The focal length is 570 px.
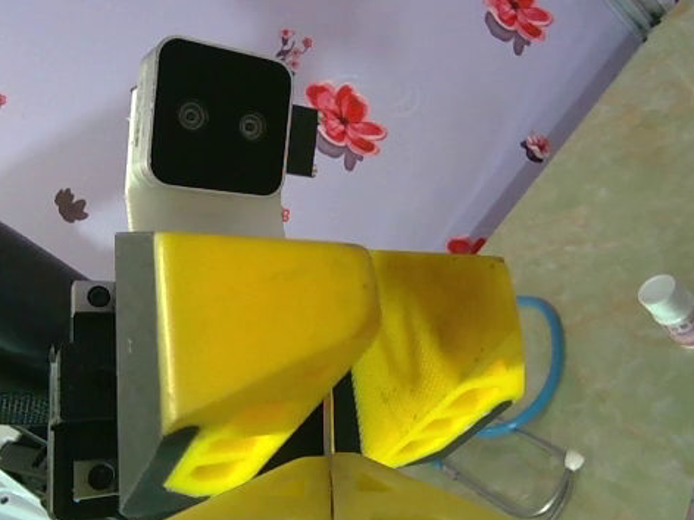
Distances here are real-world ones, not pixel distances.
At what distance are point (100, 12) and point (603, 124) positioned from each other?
0.589 metres

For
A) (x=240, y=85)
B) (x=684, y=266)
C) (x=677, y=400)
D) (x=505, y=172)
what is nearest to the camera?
(x=240, y=85)

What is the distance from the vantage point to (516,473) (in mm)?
445

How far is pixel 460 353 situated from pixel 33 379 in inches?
6.56

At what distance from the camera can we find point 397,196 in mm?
757

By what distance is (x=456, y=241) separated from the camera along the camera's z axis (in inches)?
31.11

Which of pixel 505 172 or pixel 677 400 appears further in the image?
pixel 505 172

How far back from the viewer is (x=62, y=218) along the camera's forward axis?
648 mm

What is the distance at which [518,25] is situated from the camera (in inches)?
30.06

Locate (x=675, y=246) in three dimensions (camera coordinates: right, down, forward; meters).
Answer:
(0.264, -0.011, 0.470)

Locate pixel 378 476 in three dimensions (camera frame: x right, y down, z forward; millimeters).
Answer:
(4, 31, 81)

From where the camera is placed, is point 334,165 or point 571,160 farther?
point 334,165

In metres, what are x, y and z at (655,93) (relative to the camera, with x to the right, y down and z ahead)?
(0.335, -0.182, 0.635)

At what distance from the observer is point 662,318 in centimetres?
38.7

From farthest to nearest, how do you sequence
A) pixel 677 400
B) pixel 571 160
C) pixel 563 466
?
pixel 571 160 > pixel 563 466 > pixel 677 400

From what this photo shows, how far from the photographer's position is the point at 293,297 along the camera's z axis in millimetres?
85

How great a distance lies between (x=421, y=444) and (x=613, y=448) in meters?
0.331

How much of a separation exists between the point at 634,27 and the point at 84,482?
2.917 ft

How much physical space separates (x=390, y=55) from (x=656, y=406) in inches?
20.17

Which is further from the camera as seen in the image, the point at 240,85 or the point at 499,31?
the point at 499,31

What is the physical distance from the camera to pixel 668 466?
0.359m

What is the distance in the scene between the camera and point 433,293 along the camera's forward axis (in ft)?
0.365

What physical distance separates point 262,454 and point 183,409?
2.6cm
